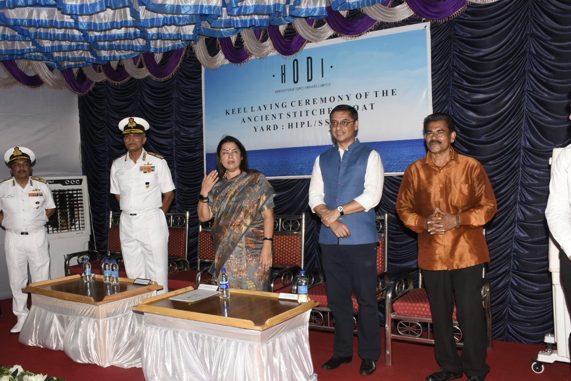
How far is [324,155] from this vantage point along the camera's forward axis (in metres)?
3.34

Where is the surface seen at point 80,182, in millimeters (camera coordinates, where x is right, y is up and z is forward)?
(-2505, 96, 6144)

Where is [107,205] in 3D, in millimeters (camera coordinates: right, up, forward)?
(-2144, -185, 6057)

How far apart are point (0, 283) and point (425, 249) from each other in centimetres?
492

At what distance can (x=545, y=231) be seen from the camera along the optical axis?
144 inches

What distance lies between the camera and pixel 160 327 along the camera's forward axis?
284 cm

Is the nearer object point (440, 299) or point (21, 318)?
point (440, 299)

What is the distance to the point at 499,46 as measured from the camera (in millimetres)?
3740

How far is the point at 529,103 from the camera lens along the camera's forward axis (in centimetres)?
367

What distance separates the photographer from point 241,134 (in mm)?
4975

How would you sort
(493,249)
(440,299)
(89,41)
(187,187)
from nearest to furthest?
(440,299), (493,249), (89,41), (187,187)

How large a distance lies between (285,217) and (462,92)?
5.79 feet

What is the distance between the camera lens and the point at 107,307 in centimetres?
340

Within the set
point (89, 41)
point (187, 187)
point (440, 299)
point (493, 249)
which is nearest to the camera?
point (440, 299)

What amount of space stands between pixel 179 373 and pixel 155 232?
1.62 meters

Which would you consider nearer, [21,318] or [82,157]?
[21,318]

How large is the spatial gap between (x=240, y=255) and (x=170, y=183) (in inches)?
55.2

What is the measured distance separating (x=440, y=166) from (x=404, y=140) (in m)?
1.23

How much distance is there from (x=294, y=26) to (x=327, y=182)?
1.80 m

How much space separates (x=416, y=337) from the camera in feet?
11.2

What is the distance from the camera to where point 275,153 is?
4.77 meters

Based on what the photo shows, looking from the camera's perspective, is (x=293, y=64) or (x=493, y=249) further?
(x=293, y=64)

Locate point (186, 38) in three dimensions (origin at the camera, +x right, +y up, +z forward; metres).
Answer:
(-0.91, 1.39, 4.64)
